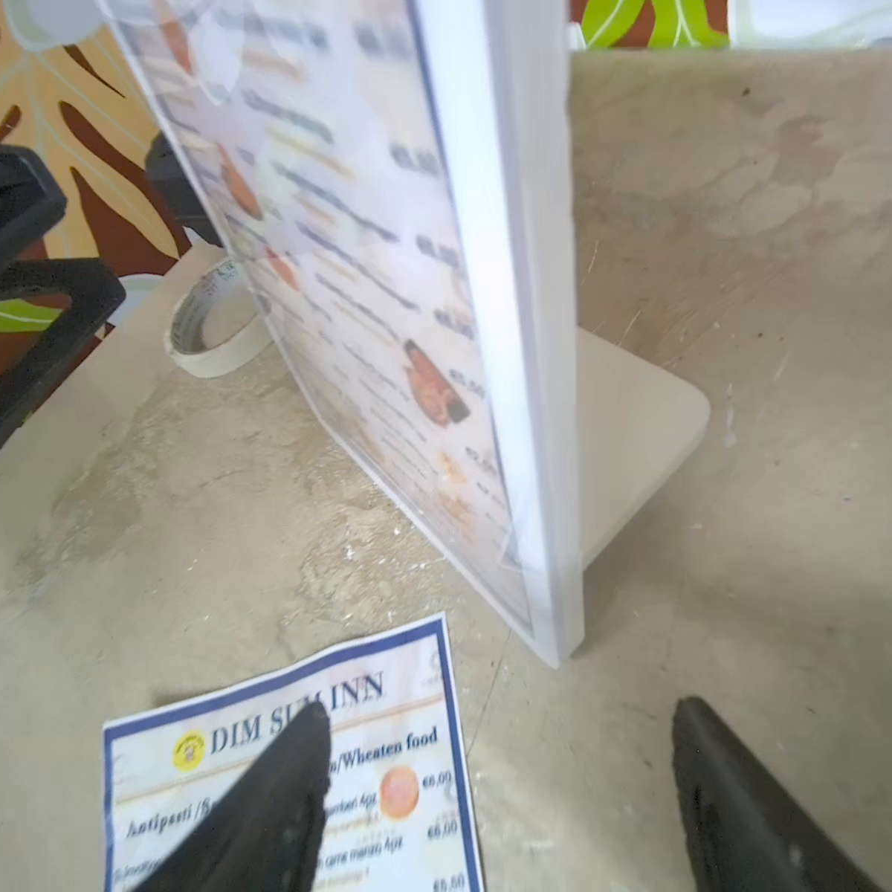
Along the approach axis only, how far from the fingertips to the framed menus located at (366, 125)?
Approx. 22 millimeters.
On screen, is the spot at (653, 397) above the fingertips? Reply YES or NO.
YES.
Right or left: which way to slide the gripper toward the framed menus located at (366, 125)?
Left, that's it.
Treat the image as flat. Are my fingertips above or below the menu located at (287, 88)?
The fingertips appear below the menu located at (287, 88) in the image.
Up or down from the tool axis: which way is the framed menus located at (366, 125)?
You'd move up.
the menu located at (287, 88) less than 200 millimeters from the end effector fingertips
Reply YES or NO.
YES.
